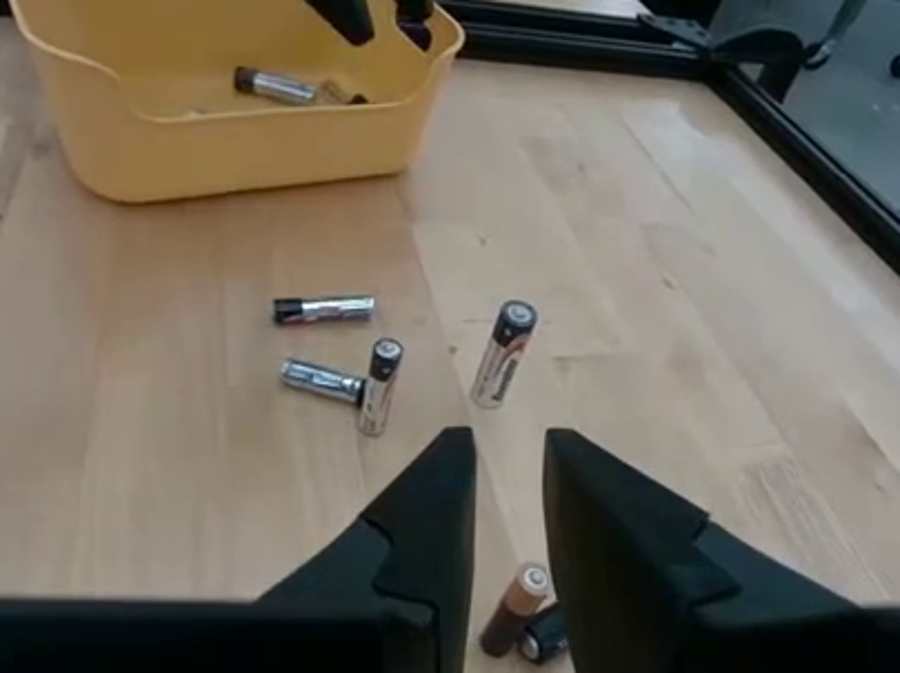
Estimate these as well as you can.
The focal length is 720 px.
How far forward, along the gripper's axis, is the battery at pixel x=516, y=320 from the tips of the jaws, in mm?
147
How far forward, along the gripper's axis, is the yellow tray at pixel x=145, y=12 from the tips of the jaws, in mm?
323
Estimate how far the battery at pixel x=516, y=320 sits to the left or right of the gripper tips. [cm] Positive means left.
-1.5
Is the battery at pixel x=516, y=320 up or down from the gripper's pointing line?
down
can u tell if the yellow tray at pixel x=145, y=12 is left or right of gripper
left
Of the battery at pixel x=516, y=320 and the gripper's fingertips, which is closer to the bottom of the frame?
the gripper's fingertips
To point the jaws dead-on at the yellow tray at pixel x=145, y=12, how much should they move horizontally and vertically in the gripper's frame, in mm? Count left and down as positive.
(172, -81)
